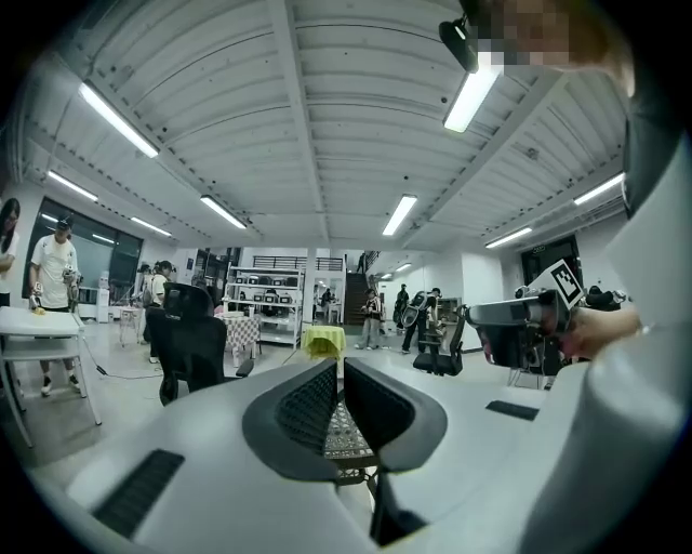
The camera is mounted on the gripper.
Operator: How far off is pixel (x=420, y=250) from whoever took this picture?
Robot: Roughly 437.5 centimeters from the viewpoint.
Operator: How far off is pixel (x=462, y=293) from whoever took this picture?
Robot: Roughly 334.1 centimeters from the viewpoint.
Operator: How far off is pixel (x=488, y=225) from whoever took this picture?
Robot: Roughly 290.8 centimeters from the viewpoint.
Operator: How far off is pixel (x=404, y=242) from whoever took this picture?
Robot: Roughly 391.4 centimeters from the viewpoint.
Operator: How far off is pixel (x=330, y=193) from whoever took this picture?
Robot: Roughly 249.9 centimeters from the viewpoint.
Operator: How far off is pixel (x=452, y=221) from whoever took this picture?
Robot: Roughly 299.5 centimeters from the viewpoint.
